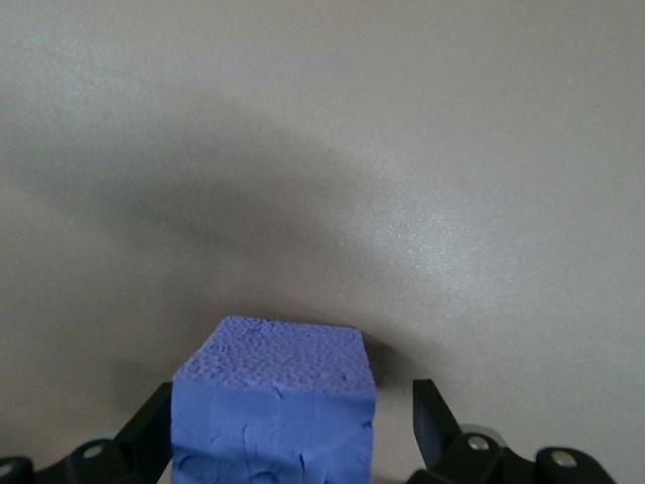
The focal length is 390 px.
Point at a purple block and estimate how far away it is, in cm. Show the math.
Pixel: (274, 400)
Edges: (172, 400), (375, 400)
Apparent span = 375 − 172 = 203 px
Real span ≈ 5.6 cm
Distance = focal length × real span / apparent span = 390 × 5.6 / 203 = 10.8 cm
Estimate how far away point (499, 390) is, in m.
0.17
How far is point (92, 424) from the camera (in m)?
0.17
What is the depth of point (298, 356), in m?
0.13
